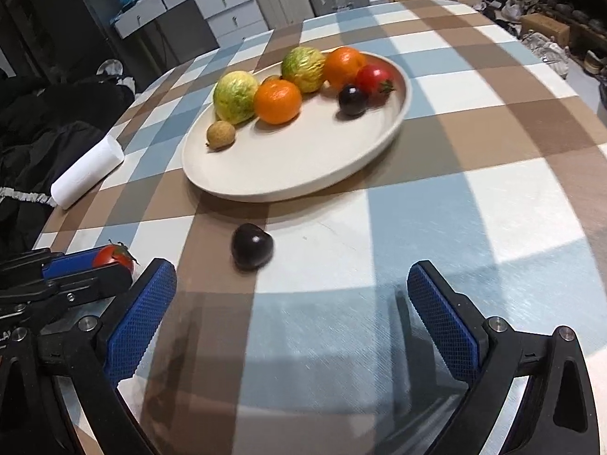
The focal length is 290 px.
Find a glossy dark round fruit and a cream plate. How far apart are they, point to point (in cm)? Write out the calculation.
Glossy dark round fruit: pixel (353, 102), depth ≈ 21.5 cm
Cream plate: pixel (302, 156), depth ≈ 21.6 cm
Offset in the image plane ≈ 6.0 cm
Depth offset = 21.6 - 21.5 = 0.1 cm
Total distance = √(offset in the image plane² + depth offset²) = √(6.0² + 0.1²) = 6.0 cm
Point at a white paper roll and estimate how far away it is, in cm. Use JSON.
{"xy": [103, 158], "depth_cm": 31.7}
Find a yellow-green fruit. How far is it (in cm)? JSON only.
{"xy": [302, 66], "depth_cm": 24.3}
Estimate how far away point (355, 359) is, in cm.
11.2
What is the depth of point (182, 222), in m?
0.216
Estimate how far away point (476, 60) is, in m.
0.237
